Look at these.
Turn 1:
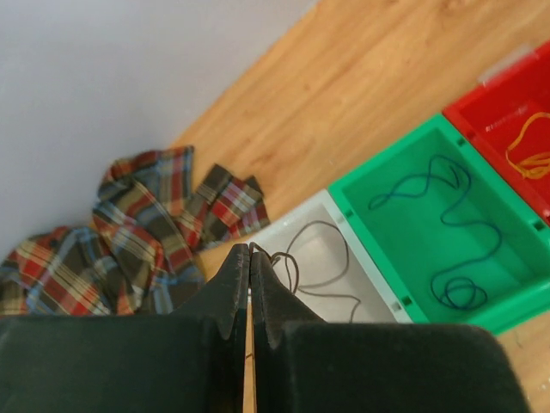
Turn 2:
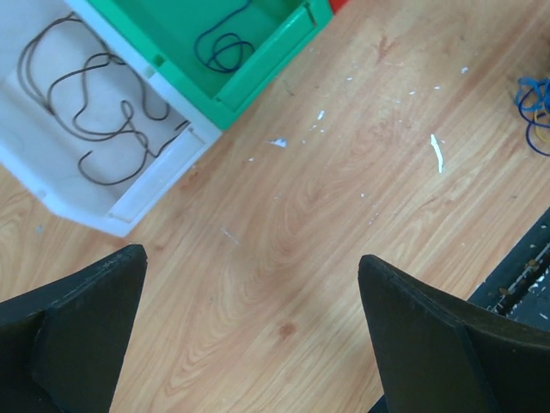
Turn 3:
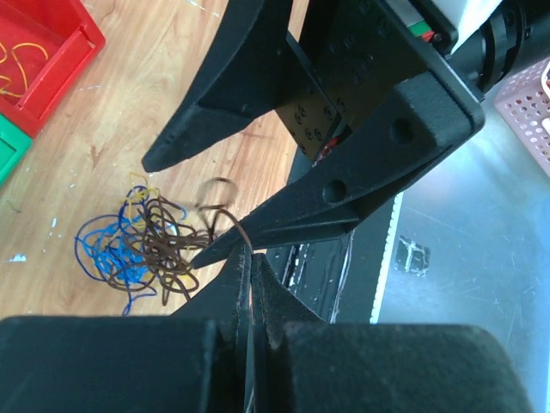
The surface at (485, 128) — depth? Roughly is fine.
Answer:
0.61 meters
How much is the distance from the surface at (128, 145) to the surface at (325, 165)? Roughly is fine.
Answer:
0.29 meters
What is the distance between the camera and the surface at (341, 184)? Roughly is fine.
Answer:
0.13 meters
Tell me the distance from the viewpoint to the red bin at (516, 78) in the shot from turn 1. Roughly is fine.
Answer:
0.33 meters
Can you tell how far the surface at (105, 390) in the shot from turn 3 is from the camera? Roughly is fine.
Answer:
0.03 meters
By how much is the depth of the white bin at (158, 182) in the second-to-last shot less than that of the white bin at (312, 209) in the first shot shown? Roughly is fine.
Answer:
0.07 meters
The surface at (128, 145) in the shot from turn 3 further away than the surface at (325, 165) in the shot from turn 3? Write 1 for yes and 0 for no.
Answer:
1
